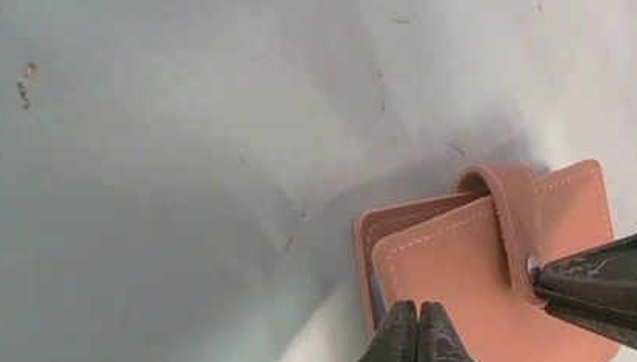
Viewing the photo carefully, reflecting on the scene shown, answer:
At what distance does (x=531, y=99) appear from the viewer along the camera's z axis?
22.9 cm

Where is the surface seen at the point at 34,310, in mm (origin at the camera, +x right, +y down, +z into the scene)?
(-48, 22, 120)

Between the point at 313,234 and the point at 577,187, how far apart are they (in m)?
0.093

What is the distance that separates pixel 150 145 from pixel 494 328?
0.325 feet

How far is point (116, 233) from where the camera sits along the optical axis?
0.427 ft

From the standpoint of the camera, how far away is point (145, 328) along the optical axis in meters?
0.132

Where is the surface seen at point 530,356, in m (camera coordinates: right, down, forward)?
(0.062, 0.051, 0.182)

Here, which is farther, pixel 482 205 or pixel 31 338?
pixel 482 205

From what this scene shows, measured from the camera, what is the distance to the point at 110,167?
13.1 cm

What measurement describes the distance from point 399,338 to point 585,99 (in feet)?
0.589

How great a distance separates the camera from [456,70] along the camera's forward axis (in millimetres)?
202

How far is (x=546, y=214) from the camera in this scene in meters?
0.189

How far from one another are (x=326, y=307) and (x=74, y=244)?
0.198 feet

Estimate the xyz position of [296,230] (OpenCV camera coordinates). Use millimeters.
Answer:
(-5, 12, 157)

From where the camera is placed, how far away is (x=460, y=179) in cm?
19.0

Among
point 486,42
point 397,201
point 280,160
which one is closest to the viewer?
point 280,160

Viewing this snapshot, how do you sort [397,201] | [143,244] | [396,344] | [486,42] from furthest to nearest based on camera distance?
1. [486,42]
2. [397,201]
3. [143,244]
4. [396,344]

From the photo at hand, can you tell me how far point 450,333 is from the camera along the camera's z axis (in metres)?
0.117

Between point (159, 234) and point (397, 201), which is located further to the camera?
point (397, 201)

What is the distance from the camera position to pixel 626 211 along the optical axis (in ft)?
0.897

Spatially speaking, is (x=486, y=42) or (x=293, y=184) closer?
(x=293, y=184)

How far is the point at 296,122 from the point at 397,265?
41 mm

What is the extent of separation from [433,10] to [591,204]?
0.080 metres
